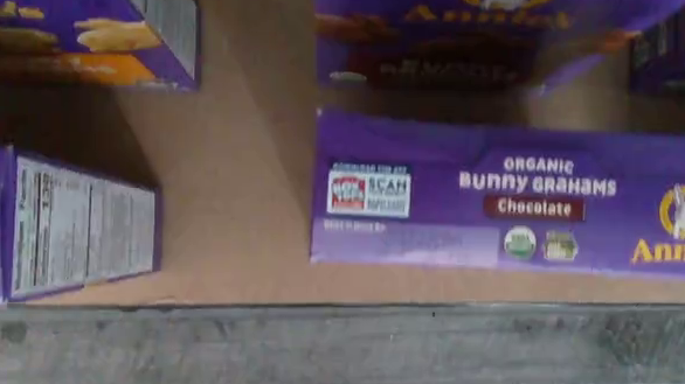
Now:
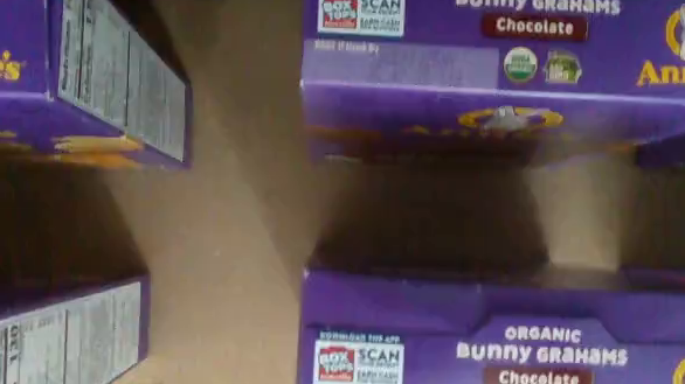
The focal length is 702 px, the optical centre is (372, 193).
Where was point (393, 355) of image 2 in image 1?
[400, 184]
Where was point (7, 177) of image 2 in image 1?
[25, 98]
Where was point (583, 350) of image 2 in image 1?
[576, 180]
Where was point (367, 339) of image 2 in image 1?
[377, 169]
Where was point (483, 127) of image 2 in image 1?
[484, 6]
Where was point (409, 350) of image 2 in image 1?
[416, 180]
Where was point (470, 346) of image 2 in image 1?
[471, 175]
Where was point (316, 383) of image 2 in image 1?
[329, 211]
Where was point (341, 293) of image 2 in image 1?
[353, 129]
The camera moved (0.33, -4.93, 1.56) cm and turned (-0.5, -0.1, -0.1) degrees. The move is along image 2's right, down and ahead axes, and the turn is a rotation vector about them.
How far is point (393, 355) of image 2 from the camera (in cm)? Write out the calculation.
Match in image 1: (400, 184)
Lens distortion: small
Without the rotation = (400, 184) rotated by (0.5, 0.1, 0.1) degrees = (401, 178)
Disparity in y = 178 - 355 = -177 px
Pixels from centre = 178 - 193 = -15 px
Depth = (focal length × move down - pixels from centre × move ahead) / disparity = (702 × (-4.93) - (-15) × 1.56) / (-177) = (-3460.86 - (-23.4)) / (-177) = -3437.46 / (-177) = 19.4 cm
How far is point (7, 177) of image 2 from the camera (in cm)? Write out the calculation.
Match in image 1: (25, 98)
Lens distortion: small
Without the rotation = (25, 98) rotated by (0.5, 0.1, 0.1) degrees = (26, 91)
Disparity in y = 91 - 177 = -86 px
Pixels from centre = 91 - 193 = -102 px
Depth = (focal length × move down - pixels from centre × move ahead) / disparity = (702 × (-4.93) - (-102) × 1.56) / (-86) = (-3460.86 - (-159.12)) / (-86) = -3301.74 / (-86) = 38.4 cm
